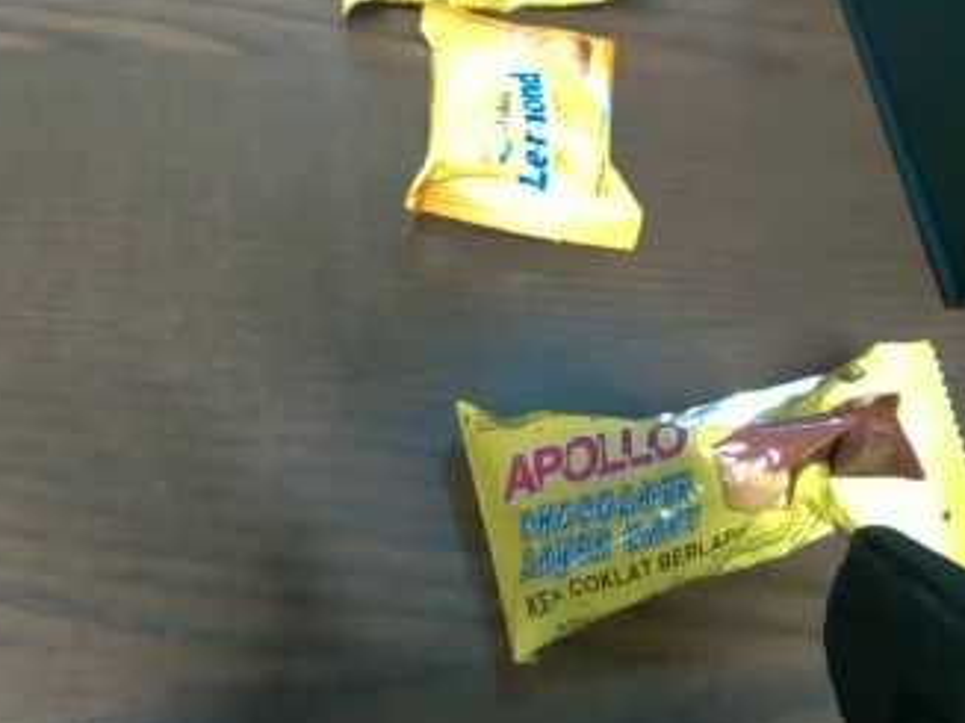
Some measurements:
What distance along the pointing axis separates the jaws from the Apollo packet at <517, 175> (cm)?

About 16.6 cm along the axis.

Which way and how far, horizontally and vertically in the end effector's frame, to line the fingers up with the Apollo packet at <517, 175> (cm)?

The gripper should go 3.6 cm right and 2.6 cm down.

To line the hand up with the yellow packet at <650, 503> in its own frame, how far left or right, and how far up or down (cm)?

Move 5.2 cm right and 5.6 cm down.

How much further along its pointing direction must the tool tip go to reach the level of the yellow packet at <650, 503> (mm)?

73 mm in the pointing direction.

